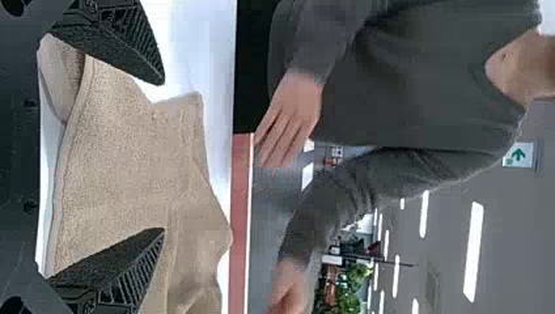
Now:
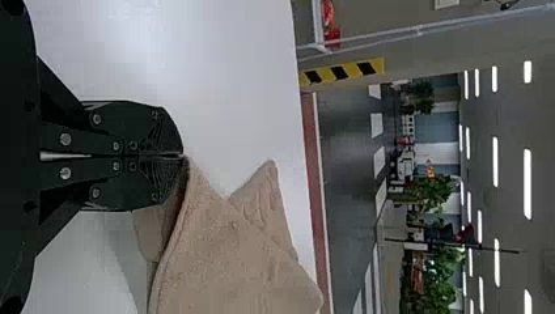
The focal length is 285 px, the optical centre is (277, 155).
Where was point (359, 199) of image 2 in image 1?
[283, 208]
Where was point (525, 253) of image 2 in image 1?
[417, 266]
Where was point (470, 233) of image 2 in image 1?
[378, 248]
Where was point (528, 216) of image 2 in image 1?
[422, 236]
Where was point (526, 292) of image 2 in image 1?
[415, 301]
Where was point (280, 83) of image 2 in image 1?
[217, 33]
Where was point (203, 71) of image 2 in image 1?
out of view
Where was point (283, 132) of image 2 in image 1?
[214, 78]
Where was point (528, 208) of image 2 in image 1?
[423, 228]
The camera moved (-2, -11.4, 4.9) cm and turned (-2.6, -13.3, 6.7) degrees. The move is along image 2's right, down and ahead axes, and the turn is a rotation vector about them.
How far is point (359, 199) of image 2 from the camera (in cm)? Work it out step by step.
Same point in image 1: (283, 208)
Lens distortion: small
With the camera's turn undone = (283, 208) rotated by (2.6, 13.3, -6.7) degrees = (356, 191)
Disparity in y = 191 - 199 = -8 px, too small to triangulate
Depth ≈ 477.6 cm
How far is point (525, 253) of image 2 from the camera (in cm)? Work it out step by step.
Same point in image 1: (417, 266)
Lens distortion: small
With the camera's turn undone = (417, 266) rotated by (2.6, 13.3, -6.7) degrees = (522, 245)
Disparity in y = 245 - 253 = -8 px, too small to triangulate
Depth ≈ 515.8 cm
